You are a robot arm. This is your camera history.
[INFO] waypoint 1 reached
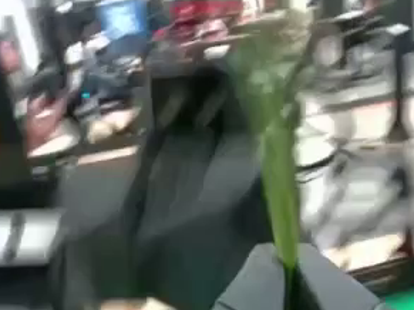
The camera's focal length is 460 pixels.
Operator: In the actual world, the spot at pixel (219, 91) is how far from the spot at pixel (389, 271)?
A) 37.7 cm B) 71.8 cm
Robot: B
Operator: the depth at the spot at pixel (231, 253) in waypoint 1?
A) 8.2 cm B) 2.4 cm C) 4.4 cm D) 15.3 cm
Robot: D
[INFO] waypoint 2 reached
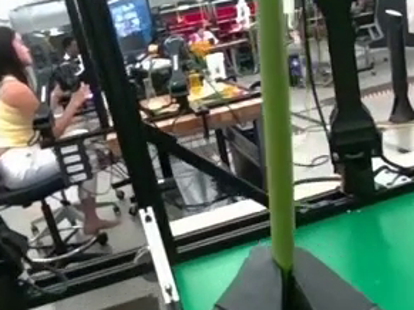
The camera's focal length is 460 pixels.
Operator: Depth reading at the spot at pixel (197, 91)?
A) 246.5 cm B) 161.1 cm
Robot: A
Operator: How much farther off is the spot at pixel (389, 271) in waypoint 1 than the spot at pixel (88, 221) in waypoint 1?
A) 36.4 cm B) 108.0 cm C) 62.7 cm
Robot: C
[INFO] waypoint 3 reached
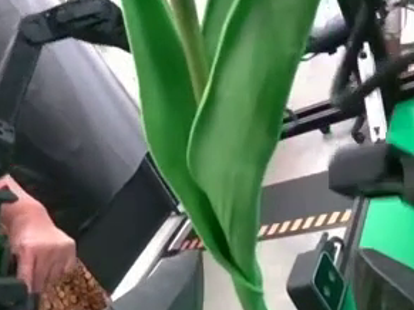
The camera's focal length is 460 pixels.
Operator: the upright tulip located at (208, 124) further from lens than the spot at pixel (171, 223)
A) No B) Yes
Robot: A
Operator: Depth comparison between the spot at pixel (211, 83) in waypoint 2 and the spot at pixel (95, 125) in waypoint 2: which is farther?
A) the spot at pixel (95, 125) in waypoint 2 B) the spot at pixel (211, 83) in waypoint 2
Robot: B
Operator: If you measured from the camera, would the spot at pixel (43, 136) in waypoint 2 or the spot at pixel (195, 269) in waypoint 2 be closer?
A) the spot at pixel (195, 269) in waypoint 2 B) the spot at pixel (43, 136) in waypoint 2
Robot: A
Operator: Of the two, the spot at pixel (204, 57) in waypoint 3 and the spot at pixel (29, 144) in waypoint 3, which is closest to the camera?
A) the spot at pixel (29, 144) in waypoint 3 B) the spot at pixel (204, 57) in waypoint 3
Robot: B
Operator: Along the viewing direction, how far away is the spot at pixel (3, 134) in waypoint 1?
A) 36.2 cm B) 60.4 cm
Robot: B
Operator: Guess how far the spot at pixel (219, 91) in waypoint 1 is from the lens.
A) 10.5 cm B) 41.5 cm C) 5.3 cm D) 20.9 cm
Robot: D
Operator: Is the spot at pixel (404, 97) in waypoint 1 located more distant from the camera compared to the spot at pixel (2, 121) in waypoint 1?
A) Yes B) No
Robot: A
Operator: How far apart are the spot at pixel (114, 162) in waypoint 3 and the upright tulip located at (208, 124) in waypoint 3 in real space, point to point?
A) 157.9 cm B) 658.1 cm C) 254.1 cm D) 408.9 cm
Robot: C
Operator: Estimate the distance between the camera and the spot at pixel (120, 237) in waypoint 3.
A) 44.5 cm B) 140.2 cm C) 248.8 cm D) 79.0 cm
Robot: C
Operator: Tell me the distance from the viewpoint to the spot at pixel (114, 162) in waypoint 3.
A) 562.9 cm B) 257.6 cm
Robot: B
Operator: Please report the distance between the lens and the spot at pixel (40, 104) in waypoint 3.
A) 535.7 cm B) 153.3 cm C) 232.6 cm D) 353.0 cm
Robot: C
